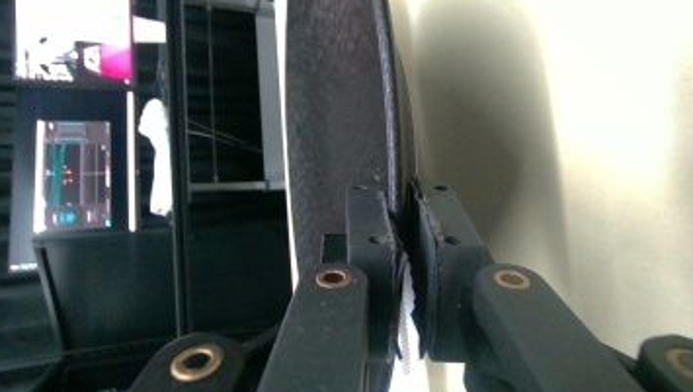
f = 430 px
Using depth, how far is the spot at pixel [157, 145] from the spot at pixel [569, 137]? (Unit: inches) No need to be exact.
About 47 inches

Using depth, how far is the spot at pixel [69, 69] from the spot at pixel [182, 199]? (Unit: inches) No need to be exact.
About 33 inches

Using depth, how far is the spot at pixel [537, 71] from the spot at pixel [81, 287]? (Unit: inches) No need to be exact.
About 60 inches

